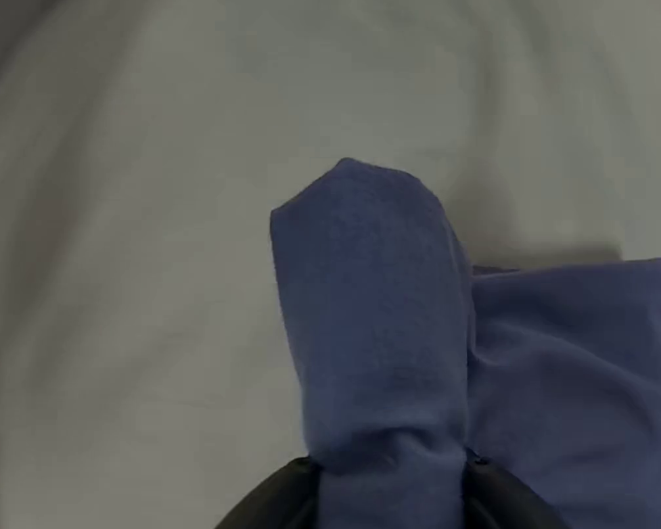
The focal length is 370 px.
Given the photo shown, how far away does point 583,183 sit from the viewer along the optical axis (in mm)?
178

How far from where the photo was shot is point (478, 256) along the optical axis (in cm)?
16.6

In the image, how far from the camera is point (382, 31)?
23.5cm

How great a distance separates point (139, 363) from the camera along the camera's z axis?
0.163 m

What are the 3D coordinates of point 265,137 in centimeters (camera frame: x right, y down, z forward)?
(-3.7, -7.0, 20.0)

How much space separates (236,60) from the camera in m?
0.230

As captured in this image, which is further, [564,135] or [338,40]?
[338,40]

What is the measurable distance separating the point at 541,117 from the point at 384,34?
0.124m

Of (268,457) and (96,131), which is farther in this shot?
(96,131)

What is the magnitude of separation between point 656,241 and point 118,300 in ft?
0.979

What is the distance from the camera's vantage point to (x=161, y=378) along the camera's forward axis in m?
0.160

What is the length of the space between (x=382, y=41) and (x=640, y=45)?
278 mm

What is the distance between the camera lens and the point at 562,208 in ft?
0.564

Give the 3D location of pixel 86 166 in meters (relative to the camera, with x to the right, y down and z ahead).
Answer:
(-0.158, -0.063, 0.206)

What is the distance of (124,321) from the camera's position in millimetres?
169

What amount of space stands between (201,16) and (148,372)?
27.5 centimetres

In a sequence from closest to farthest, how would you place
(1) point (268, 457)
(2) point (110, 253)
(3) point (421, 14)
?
(1) point (268, 457), (2) point (110, 253), (3) point (421, 14)

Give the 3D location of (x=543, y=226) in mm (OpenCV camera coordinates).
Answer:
(108, -21, 169)

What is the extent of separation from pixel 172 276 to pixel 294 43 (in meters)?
0.176

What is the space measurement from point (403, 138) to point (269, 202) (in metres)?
0.079

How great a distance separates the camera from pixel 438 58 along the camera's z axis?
22.1 cm

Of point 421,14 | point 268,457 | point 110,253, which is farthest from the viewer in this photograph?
point 421,14

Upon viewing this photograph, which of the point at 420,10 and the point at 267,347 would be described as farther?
the point at 420,10
